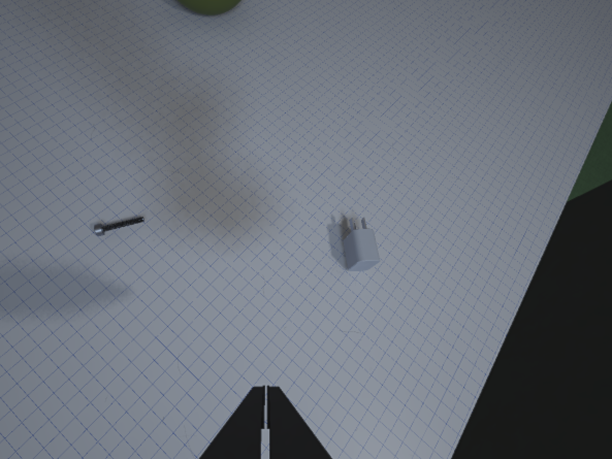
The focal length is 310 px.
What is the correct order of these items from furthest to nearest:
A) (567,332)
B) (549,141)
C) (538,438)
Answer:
(567,332) → (538,438) → (549,141)

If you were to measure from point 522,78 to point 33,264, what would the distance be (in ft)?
2.274

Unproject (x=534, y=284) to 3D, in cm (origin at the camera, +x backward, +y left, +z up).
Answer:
(-99.5, -67.7, -16.5)

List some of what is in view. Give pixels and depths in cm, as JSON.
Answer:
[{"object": "bolt", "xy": [102, 229], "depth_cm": 27.2}, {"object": "plug", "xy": [360, 248], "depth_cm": 29.7}]

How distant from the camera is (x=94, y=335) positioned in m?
0.244

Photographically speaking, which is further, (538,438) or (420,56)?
(538,438)

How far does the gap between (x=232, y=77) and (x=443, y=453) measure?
0.451m

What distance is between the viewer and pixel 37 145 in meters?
0.297

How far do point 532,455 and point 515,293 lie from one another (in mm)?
473

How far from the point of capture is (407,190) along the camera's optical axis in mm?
382

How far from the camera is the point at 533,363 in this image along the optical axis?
772 mm

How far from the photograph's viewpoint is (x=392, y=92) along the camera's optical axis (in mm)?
448

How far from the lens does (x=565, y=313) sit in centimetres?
80.9

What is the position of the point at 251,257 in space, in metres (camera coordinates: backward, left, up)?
(-0.303, 0.055, -0.027)

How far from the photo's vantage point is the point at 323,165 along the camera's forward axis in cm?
36.9

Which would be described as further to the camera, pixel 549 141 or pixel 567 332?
pixel 567 332

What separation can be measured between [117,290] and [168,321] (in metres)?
0.053

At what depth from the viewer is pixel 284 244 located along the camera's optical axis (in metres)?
0.317
